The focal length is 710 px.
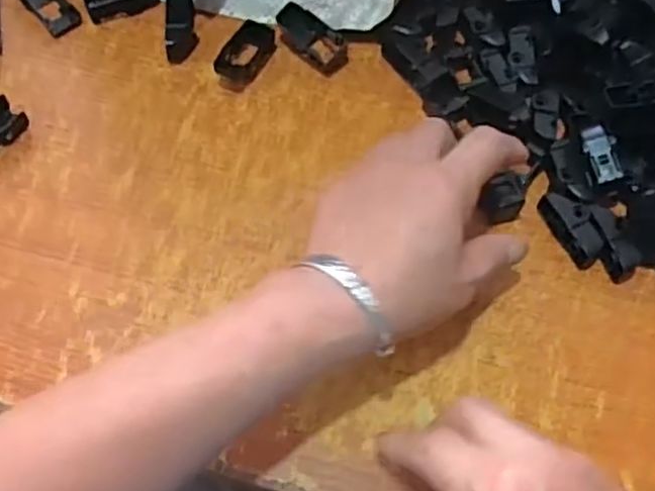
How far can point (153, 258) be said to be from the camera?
1.355 ft

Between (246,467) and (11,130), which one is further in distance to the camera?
(11,130)

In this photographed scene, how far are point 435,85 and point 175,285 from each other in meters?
0.212

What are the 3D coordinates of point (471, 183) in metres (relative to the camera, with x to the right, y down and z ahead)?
(0.069, -0.030, 0.342)

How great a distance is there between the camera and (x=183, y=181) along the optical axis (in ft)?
1.440

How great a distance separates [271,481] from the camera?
0.360 m

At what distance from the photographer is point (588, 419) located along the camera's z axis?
1.262 ft

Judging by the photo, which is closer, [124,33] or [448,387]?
[448,387]

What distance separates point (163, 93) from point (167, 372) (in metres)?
0.248

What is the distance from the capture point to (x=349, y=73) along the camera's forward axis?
484 millimetres

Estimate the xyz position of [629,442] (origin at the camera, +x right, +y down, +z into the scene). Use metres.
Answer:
(0.159, 0.104, 0.379)

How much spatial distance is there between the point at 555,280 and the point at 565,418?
81 millimetres

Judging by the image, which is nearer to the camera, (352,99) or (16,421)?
(16,421)

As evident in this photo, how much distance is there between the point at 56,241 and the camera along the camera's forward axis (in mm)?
415

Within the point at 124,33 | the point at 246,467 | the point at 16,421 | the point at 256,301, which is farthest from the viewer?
the point at 124,33

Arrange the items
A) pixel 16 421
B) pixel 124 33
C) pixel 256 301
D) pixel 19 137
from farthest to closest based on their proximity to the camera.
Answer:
pixel 124 33
pixel 19 137
pixel 256 301
pixel 16 421

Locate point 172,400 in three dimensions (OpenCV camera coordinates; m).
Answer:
(-0.060, 0.060, 0.271)

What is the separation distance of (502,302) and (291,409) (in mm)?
135

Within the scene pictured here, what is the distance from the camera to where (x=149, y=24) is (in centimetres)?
49.8

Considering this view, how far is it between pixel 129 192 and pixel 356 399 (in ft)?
0.610

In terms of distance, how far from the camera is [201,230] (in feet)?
1.388

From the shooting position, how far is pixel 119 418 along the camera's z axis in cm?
26.1

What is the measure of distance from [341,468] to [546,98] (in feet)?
0.866
